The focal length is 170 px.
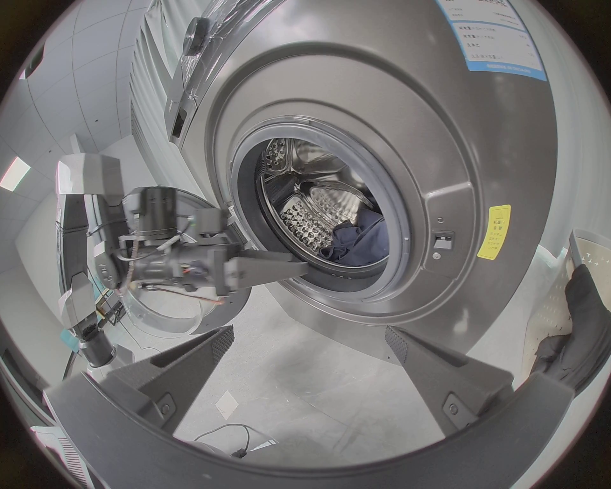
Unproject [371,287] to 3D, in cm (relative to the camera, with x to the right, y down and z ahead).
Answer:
(10.0, 6.6, 24.0)

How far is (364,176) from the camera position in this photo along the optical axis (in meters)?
0.14

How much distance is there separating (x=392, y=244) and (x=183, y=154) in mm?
480

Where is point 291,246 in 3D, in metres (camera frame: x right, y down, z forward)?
(-0.036, 0.006, 0.422)

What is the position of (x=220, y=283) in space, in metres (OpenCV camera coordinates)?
(-0.082, 0.038, 0.147)

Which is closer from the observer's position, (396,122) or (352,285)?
(396,122)

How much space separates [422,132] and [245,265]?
0.18 metres

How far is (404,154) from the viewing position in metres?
0.11

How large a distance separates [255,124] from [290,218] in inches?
15.53

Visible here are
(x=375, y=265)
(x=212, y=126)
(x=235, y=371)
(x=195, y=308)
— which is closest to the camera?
(x=212, y=126)

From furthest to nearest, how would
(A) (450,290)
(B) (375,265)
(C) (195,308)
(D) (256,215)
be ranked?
1. (C) (195,308)
2. (D) (256,215)
3. (B) (375,265)
4. (A) (450,290)

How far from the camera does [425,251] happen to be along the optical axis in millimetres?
154

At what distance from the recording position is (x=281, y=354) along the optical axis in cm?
56.4

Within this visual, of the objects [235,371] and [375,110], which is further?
[235,371]

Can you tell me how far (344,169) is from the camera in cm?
45.6

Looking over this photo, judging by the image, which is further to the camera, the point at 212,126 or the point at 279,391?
the point at 279,391

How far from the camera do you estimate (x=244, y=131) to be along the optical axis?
19.4 cm

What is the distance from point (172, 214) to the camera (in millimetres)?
157

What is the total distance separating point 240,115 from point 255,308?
0.84 meters

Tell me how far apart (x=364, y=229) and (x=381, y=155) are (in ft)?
1.00

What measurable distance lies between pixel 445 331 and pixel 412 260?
153mm

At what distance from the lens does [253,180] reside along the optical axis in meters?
0.31

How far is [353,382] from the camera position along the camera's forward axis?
1.317 feet
